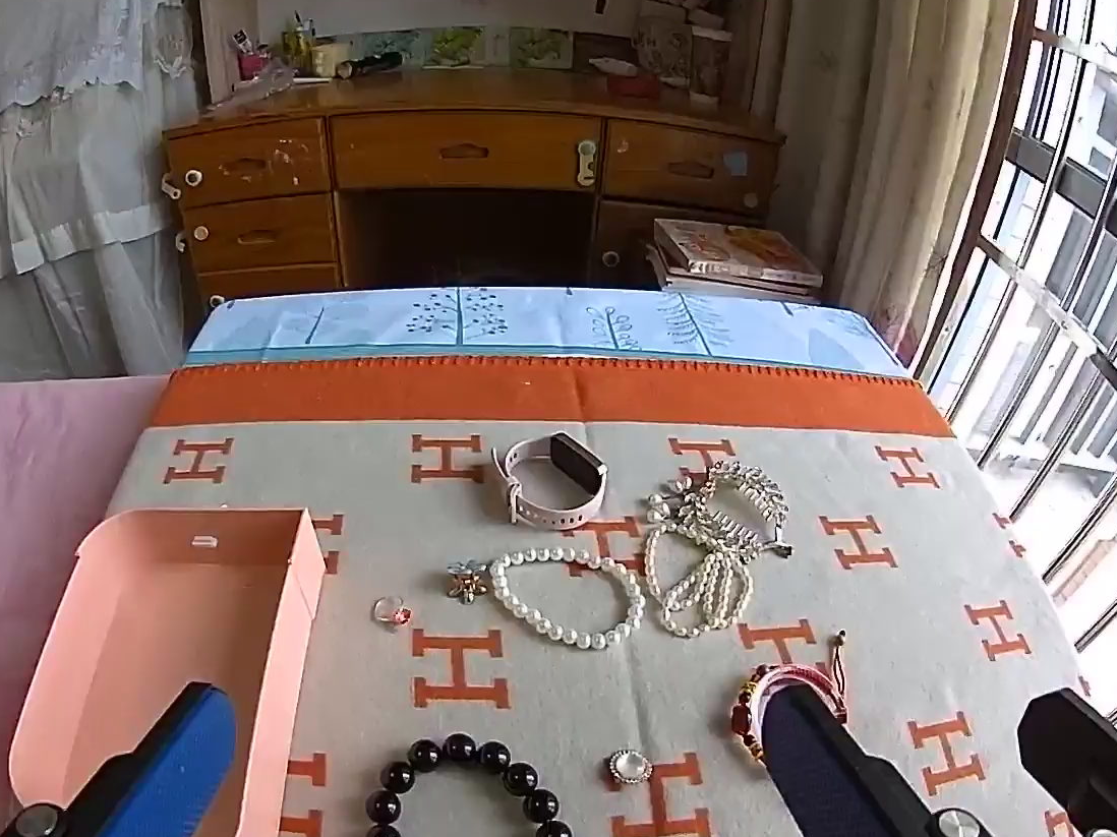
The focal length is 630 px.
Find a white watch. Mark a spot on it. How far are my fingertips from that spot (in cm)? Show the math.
Where the fingertips would meet: pixel (490, 676), depth ~ 13.1 cm
White watch: pixel (555, 474), depth ~ 39.0 cm
Ahead = object depth - fingertip depth = 39.0 - 13.1 = 25.9 cm
Right of the fingertips ~ 4.0 cm
Down from the fingertips ~ -5.9 cm
Distance = sqrt(ahead**2 + right**2 + down**2) = sqrt(25.9**2 + 4.0**2 + (-5.9)**2) = 26.9 cm
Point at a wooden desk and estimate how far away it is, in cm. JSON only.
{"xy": [476, 168], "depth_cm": 101.1}
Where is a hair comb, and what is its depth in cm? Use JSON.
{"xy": [715, 551], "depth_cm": 34.4}
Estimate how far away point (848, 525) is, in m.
0.36
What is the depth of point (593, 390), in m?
0.45
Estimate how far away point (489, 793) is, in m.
0.26
